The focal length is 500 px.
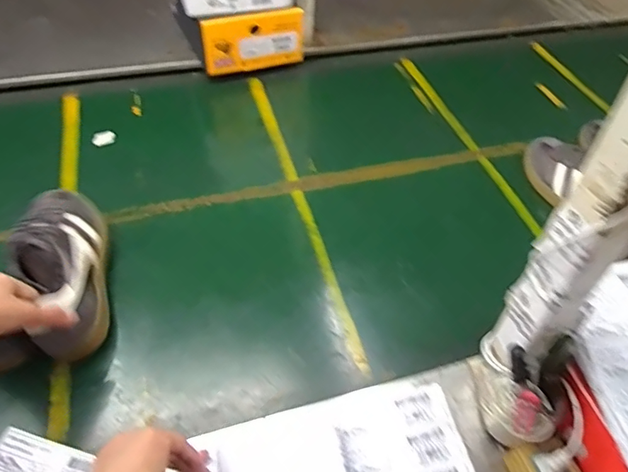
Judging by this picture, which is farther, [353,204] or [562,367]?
[353,204]

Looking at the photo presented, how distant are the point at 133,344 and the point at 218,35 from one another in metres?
0.608

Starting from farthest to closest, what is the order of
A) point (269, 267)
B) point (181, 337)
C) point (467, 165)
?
point (467, 165) > point (269, 267) > point (181, 337)

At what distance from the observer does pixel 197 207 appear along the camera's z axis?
0.782m

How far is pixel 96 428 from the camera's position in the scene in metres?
0.556

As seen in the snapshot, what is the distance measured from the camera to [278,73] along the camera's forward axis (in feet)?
3.549

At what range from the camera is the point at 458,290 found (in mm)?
890

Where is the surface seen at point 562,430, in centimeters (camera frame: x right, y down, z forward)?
(24.3, 18.9, 48.4)

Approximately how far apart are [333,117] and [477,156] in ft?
1.341

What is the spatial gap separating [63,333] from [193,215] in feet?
0.852

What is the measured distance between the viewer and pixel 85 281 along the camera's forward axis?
1.999ft

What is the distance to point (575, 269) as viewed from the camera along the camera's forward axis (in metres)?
0.386

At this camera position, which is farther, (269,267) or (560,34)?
(560,34)

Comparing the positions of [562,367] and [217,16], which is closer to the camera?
[562,367]

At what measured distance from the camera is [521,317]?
462 millimetres

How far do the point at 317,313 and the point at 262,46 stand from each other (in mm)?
602

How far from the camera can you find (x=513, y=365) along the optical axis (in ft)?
1.536

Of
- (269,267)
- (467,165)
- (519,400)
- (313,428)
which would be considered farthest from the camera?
(467,165)

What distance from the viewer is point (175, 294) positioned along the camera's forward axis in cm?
68.7

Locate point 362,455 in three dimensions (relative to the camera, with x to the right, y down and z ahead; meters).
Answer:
(0.050, 0.223, 0.511)

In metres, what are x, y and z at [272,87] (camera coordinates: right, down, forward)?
(-0.089, -0.322, 1.095)

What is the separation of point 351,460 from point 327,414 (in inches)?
2.10

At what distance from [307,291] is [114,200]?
1.196ft
